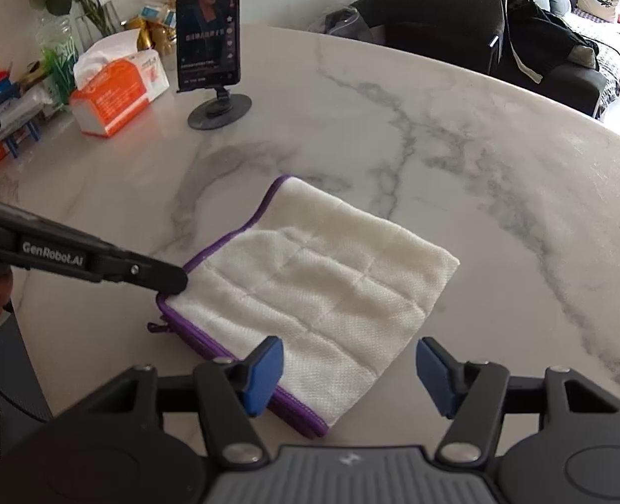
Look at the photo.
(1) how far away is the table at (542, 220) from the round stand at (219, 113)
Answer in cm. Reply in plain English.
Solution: The direct distance between the round stand at (219, 113) and the table at (542, 220) works out to 37.2 cm.
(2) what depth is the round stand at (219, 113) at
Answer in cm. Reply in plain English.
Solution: The round stand at (219, 113) appears at a camera distance of 42.6 cm.
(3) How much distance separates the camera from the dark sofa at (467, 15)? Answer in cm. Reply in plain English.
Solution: The estimated depth of the dark sofa at (467, 15) from the camera is 82.1 cm.
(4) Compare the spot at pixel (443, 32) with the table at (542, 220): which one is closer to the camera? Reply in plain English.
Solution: Between the spot at pixel (443, 32) and the table at (542, 220), the one more in the foreground is the table at (542, 220).
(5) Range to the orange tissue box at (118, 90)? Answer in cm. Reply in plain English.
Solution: The distance between the lens and the orange tissue box at (118, 90) is 43.4 cm.
